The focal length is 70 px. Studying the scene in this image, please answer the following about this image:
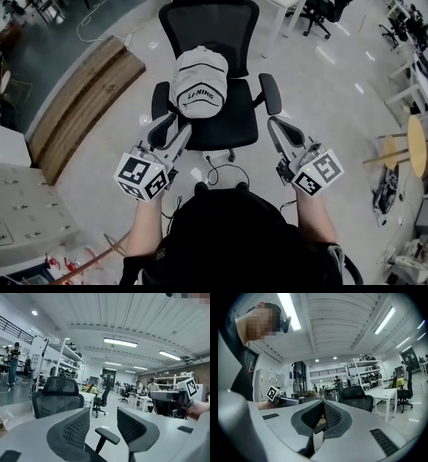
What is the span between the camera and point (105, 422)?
6.678 ft

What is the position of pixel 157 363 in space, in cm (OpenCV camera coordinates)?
(327.6, -79.8, 393.5)

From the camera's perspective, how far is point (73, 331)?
7.911ft

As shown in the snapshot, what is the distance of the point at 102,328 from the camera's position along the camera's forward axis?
2045mm

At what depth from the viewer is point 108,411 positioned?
8.993 ft

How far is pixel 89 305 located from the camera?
127.1 centimetres

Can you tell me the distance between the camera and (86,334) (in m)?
2.606

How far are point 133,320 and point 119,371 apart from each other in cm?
342.0

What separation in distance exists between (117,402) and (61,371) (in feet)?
10.587

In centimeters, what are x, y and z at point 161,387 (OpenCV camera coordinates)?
(347.0, 65.9, 379.5)

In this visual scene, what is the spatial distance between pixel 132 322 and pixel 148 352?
83.10 inches

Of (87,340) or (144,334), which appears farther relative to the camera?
(87,340)

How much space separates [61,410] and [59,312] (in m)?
2.552

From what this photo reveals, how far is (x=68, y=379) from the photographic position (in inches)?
27.94

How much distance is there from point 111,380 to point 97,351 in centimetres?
209.7

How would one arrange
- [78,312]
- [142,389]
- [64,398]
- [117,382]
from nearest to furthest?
1. [64,398]
2. [78,312]
3. [142,389]
4. [117,382]

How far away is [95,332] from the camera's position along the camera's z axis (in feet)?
8.027

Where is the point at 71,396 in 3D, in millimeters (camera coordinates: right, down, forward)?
(-359, 206, 720)

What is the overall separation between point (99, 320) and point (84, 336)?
129.7 cm

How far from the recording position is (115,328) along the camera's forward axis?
1.979 m

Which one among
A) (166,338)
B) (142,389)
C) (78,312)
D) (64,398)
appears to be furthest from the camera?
(142,389)

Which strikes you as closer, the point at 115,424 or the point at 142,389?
the point at 115,424

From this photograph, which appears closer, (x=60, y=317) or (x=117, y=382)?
(x=60, y=317)
